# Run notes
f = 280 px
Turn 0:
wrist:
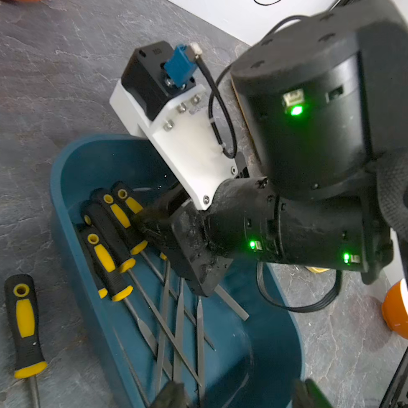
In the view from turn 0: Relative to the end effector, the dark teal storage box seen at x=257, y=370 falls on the right.
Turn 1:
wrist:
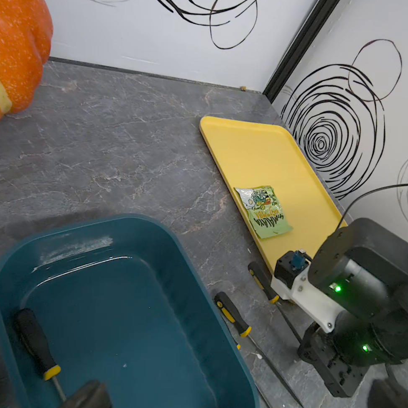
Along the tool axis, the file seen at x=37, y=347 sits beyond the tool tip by 11.0 cm.
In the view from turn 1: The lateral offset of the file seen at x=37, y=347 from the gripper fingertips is 17.2 cm left.
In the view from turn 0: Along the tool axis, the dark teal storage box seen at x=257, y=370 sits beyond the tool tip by 13.6 cm.
